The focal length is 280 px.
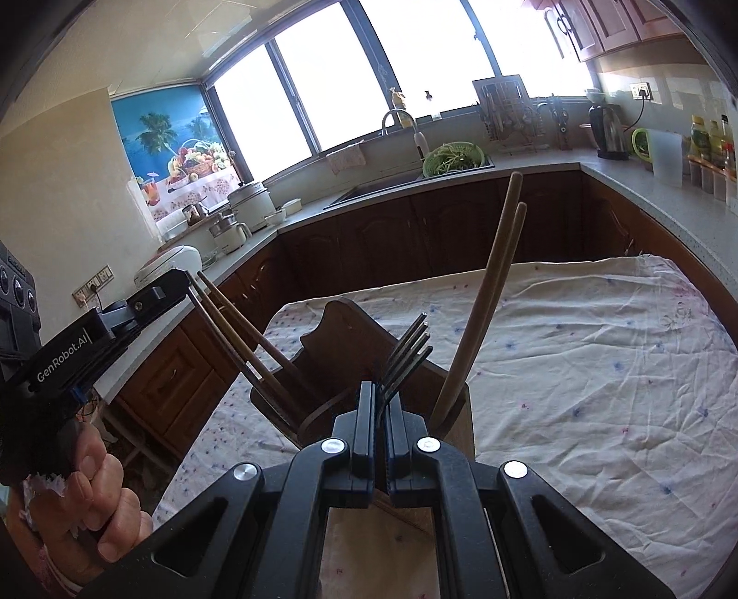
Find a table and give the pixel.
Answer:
(600, 484)

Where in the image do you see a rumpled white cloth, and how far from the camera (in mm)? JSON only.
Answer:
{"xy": [577, 369], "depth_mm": 250}

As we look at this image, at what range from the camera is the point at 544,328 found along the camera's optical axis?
0.314m

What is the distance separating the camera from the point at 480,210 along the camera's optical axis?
101.2cm

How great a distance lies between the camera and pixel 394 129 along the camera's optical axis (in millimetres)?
1369

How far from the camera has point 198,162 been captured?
152.9cm

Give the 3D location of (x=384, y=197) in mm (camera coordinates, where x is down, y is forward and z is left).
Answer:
(-485, 1093, -40)

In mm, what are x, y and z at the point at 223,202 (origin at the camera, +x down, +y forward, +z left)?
(-836, 1760, 1117)

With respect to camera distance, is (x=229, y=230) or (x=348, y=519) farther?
(x=229, y=230)

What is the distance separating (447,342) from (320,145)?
1903mm

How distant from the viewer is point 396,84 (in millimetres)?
1288

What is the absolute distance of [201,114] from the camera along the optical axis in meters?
1.480

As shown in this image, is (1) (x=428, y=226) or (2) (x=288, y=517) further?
(1) (x=428, y=226)

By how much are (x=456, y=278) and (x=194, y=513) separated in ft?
1.434

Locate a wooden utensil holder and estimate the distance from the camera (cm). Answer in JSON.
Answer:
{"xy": [341, 369], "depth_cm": 19.9}

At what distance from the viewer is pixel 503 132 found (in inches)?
41.14

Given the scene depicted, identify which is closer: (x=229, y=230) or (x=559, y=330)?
(x=559, y=330)

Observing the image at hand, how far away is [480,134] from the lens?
3.997 ft

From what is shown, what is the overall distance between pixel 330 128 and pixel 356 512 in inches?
80.87

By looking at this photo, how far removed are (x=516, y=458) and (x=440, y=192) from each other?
102.0 cm
